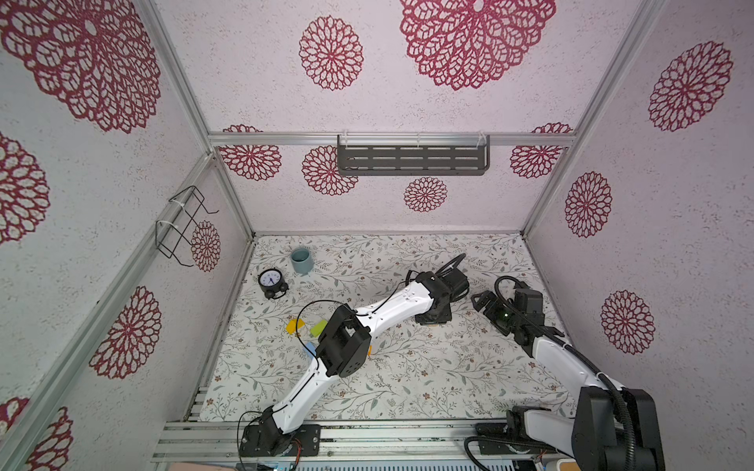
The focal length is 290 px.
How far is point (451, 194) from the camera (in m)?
1.15
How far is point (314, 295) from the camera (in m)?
1.05
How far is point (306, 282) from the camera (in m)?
1.08
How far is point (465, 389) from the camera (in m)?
0.84
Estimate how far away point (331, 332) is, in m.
0.59
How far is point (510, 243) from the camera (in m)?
1.21
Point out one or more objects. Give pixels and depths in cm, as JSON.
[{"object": "black alarm clock", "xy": [271, 281], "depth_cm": 105.0}, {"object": "teal ceramic cup", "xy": [302, 262], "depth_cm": 106.4}]
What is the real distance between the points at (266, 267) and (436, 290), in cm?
73.7
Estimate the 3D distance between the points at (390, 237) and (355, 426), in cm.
71.6
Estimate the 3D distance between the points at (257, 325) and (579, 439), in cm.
87.8
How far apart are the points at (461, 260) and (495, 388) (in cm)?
39.5
